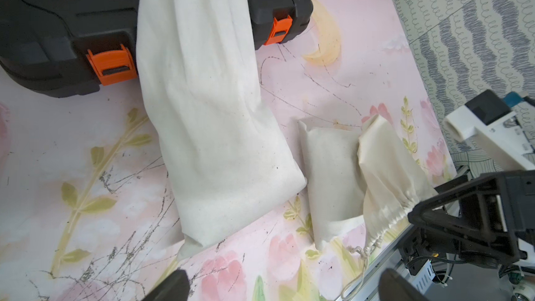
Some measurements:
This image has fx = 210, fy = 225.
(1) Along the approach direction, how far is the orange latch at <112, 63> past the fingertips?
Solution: Still 16.7 centimetres.
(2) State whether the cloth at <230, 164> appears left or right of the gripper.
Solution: Hmm, left.
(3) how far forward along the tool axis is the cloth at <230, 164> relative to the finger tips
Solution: Something like 12.3 centimetres.
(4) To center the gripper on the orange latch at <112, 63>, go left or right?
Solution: Easy: left.
